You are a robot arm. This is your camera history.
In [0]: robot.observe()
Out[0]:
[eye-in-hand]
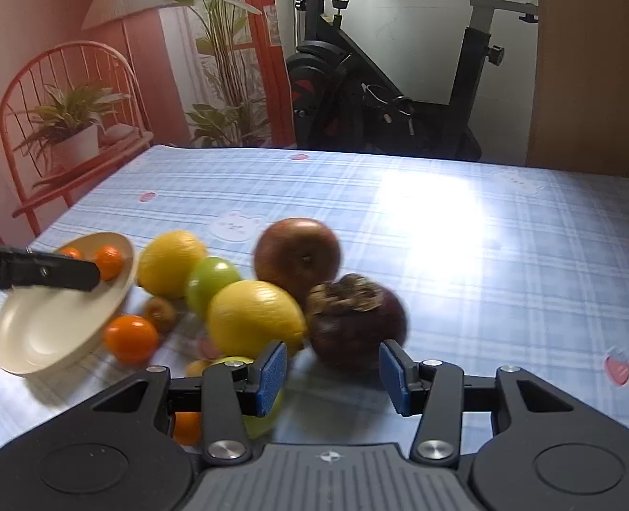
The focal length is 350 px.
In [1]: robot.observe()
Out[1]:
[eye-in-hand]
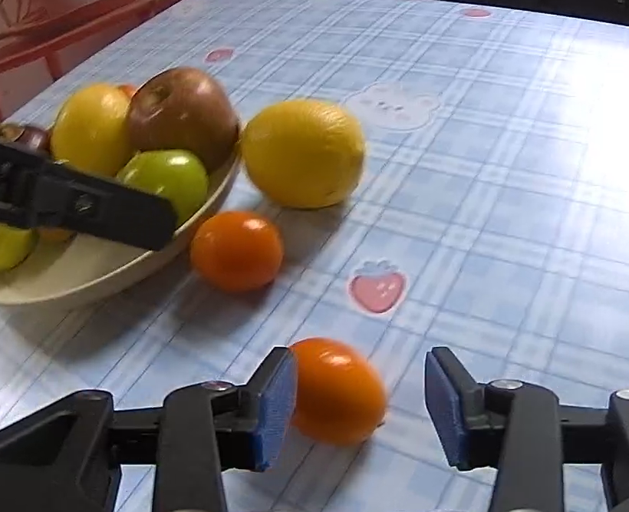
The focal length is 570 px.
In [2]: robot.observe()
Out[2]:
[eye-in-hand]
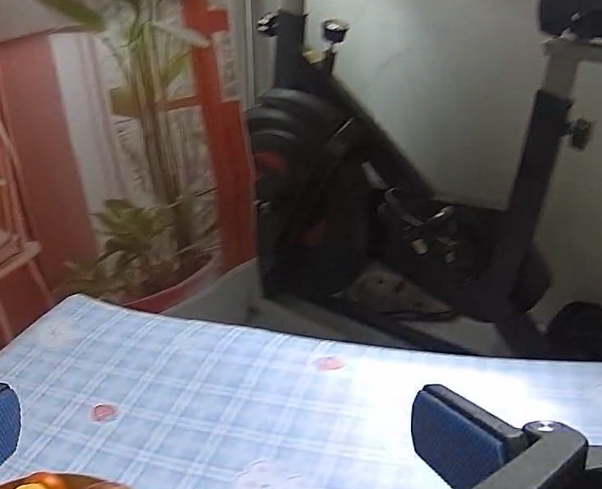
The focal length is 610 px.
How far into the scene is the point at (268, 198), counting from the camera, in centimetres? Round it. 141 centimeters
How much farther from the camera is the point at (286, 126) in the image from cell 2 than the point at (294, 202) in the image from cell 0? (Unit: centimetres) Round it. 92 centimeters
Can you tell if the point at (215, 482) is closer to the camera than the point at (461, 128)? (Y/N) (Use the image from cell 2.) Y
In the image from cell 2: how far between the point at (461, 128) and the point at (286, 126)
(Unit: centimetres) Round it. 41 centimeters
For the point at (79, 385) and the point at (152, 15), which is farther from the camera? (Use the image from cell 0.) the point at (152, 15)
